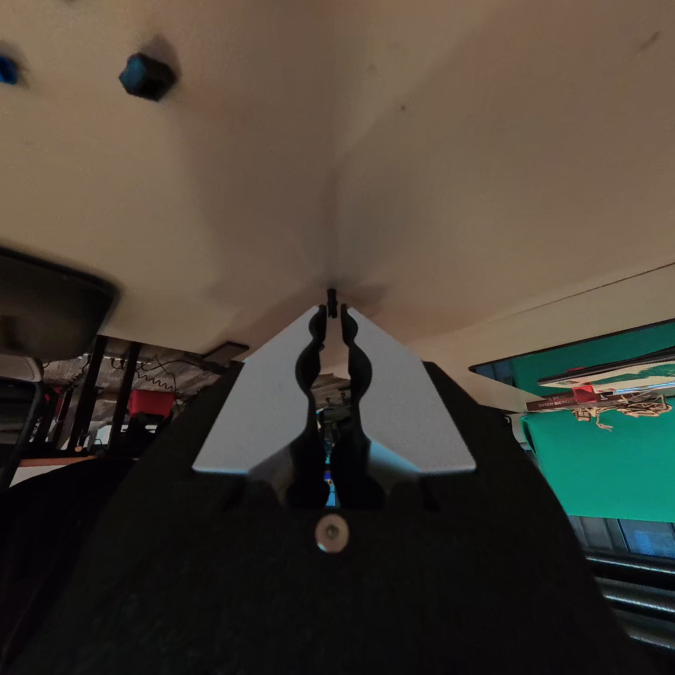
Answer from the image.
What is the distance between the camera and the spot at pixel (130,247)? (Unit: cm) 11.7 centimeters
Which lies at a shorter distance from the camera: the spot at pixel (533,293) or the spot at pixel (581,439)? the spot at pixel (533,293)
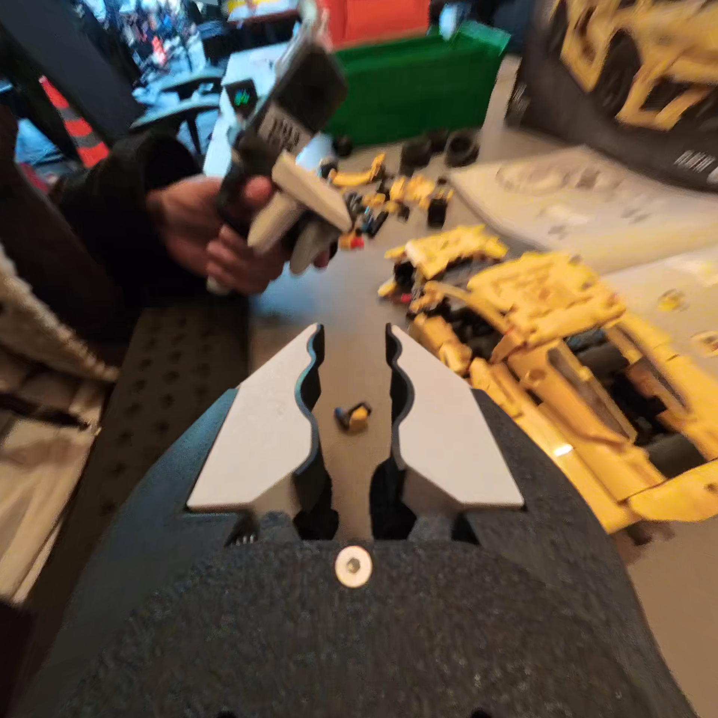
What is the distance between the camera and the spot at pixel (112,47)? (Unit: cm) 270.7 centimeters
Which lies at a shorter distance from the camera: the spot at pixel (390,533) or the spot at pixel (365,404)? the spot at pixel (390,533)
